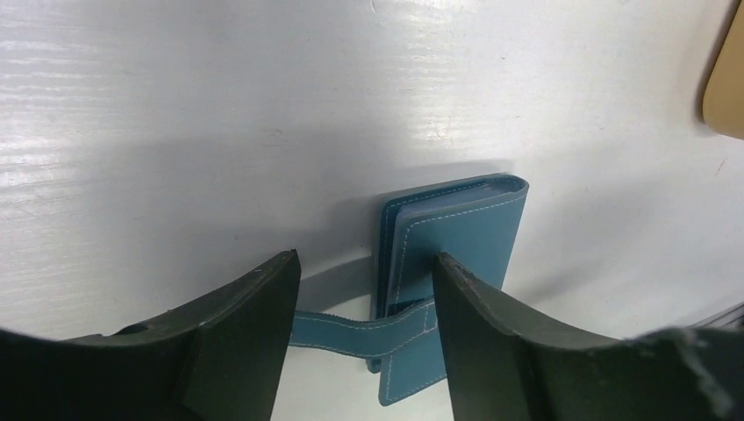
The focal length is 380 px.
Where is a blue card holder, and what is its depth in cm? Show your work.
Position in the image: (461, 231)
Edge pixels: (359, 358), (477, 176)
Size in the image = sqrt((477 - 359)**2 + (358 - 176)**2) = 217 px
Real size ~ 9.6 cm
Distance = focal length * real size / size in the image = 380 * 9.6 / 217 = 16.8 cm
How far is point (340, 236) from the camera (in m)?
0.158
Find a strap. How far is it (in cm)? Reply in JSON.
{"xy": [338, 333], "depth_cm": 14.8}
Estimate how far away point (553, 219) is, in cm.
22.3
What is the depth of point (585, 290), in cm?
28.5
